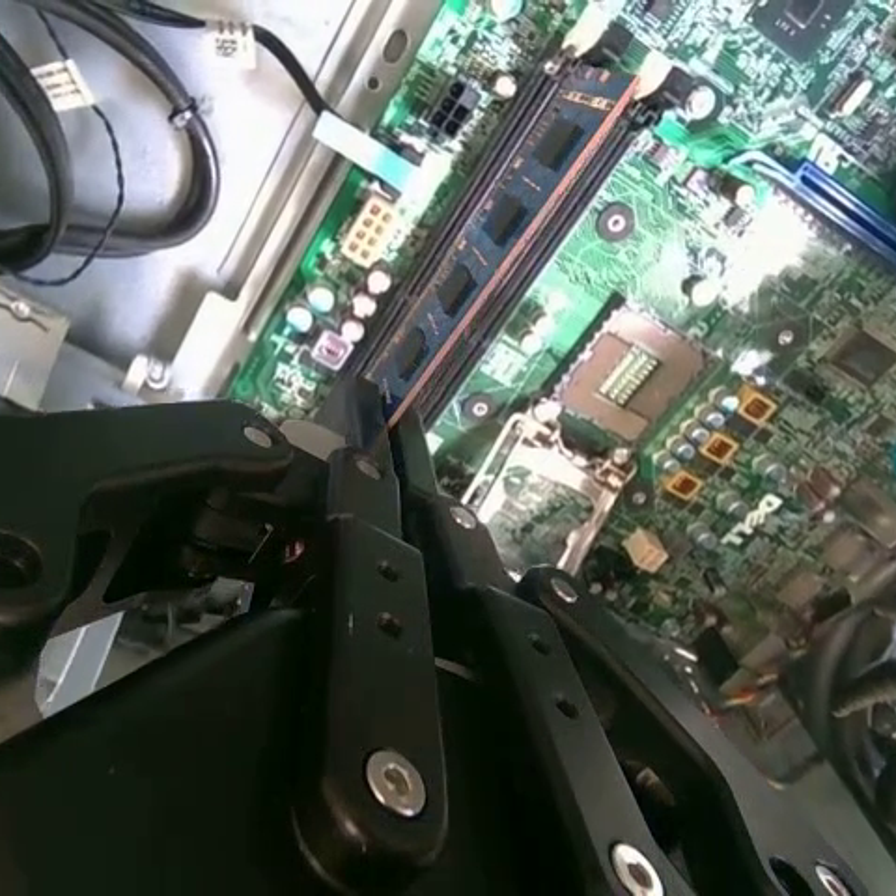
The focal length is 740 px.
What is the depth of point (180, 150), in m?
0.236
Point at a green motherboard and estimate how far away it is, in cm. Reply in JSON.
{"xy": [796, 374], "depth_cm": 25.6}
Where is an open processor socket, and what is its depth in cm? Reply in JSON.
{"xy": [626, 364], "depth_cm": 25.5}
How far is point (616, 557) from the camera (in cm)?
29.4
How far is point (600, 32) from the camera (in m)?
0.192
